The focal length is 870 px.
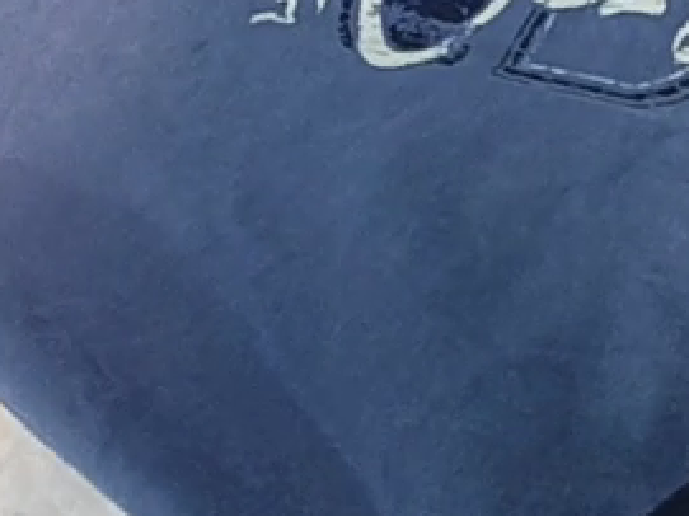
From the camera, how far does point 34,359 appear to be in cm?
25.4

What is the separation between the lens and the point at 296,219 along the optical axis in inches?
8.58

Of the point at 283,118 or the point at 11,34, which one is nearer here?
the point at 283,118

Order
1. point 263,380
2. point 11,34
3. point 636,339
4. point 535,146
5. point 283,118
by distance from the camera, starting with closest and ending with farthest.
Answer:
point 636,339 → point 535,146 → point 263,380 → point 283,118 → point 11,34

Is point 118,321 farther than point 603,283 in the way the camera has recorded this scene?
Yes

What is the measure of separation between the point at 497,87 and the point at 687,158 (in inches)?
1.94

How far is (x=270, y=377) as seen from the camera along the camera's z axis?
0.210m

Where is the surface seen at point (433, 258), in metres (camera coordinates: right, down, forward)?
(0.020, 0.000, 0.190)

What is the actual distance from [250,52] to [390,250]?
3.40 inches

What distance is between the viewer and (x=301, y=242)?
0.215 metres

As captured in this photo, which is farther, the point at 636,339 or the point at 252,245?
the point at 252,245

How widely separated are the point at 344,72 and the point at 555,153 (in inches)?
2.66

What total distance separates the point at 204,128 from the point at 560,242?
0.120m

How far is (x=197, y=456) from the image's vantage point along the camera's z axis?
213 mm

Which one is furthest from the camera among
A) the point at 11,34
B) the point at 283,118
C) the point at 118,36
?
the point at 11,34

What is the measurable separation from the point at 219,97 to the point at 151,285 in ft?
0.188

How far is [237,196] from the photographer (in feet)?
0.764

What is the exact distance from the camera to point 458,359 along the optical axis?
179 millimetres

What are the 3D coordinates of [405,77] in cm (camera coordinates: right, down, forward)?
(1.4, -4.4, 20.9)

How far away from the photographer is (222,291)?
0.227m

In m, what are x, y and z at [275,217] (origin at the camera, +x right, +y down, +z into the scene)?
(-0.018, -0.010, 0.223)

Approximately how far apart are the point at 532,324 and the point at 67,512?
165 millimetres

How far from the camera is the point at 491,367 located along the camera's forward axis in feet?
0.571
